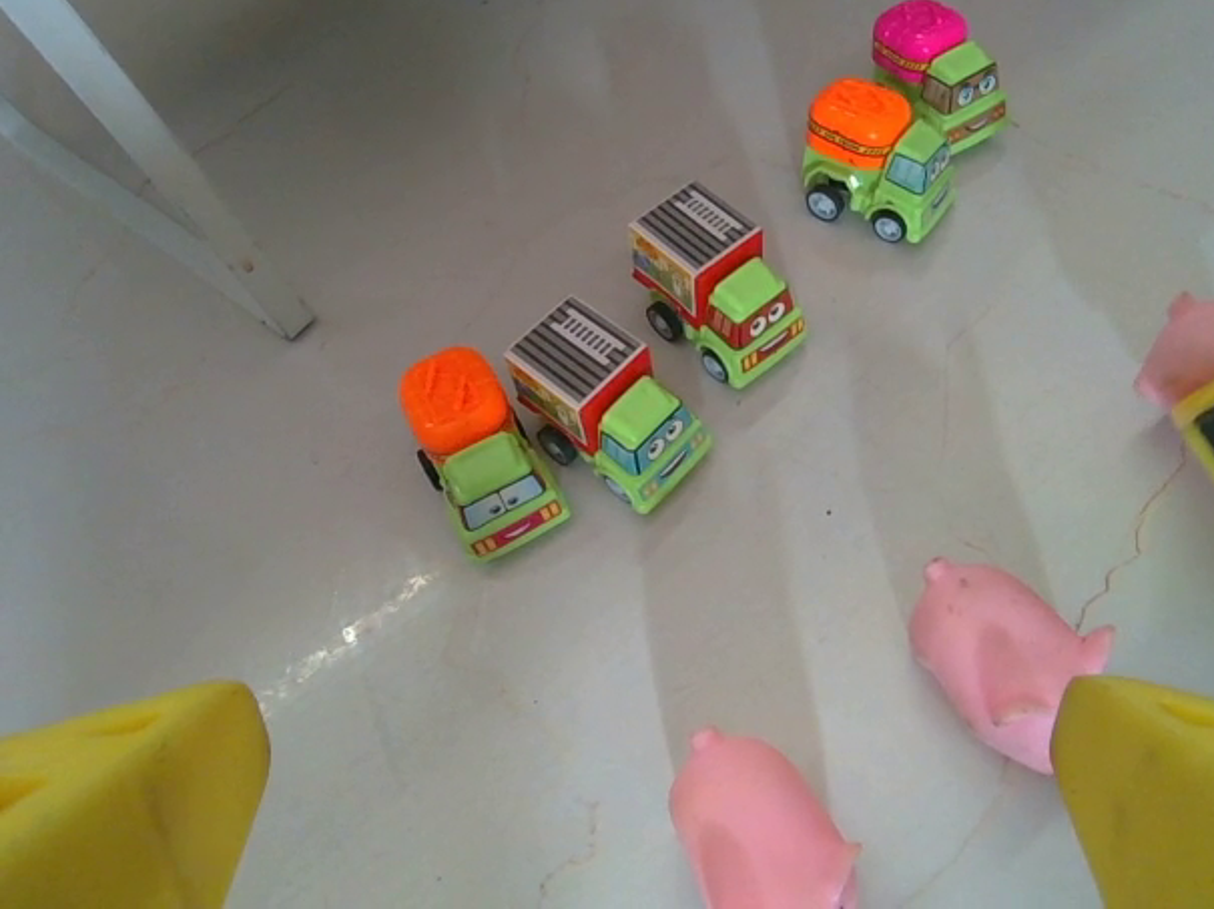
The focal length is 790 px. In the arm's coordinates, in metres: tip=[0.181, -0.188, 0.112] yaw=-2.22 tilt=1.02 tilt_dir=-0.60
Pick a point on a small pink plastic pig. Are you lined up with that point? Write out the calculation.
Small pink plastic pig: at (765, 847)
Going straight down, the gripper lands at: (689, 805)
Offset right in the picture ≈ 0.015 m
Offset up in the picture ≈ -0.008 m
Picture right, in the arm's axes = (cos(yaw), sin(yaw)) = (cos(-2.22), sin(-2.22)) = (-0.605, -0.797)
Picture up, in the arm's axes = (-sin(yaw), cos(yaw)) = (0.797, -0.605)
Move = offset right · picture right + offset up · picture up = 0.015 · (-0.605, -0.797) + (-0.008) · (0.797, -0.605) = (-0.015, -0.007) m
New position = tip + move = (0.181, -0.188) + (-0.015, -0.007) = (0.166, -0.195) m
Distance to move = √((-0.015)² + (-0.007)²) = 0.017 m
Lined up (within 0.02 m)? 0.017 < 0.02, so yes
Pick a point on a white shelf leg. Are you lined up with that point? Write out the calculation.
White shelf leg: at (225, 257)
Going straight down, the gripper lands at: (689, 805)
Offset right in the picture ≈ -0.127 m
Offset up in the picture ≈ 0.144 m
Picture right, in the arm's axes = (cos(yaw), sin(yaw)) = (cos(-2.22), sin(-2.22)) = (-0.605, -0.797)
Picture up, in the arm's axes = (-sin(yaw), cos(yaw)) = (0.797, -0.605)
Move = offset right · picture right + offset up · picture up = -0.127 · (-0.605, -0.797) + 0.144 · (0.797, -0.605) = (0.192, 0.014) m
New position = tip + move = (0.181, -0.188) + (0.192, 0.014) = (0.373, -0.174) m
Distance to move = √(0.192² + 0.014²) = 0.193 m
Lined up (within 0.02 m)? 0.193 ≥ 0.02, so no
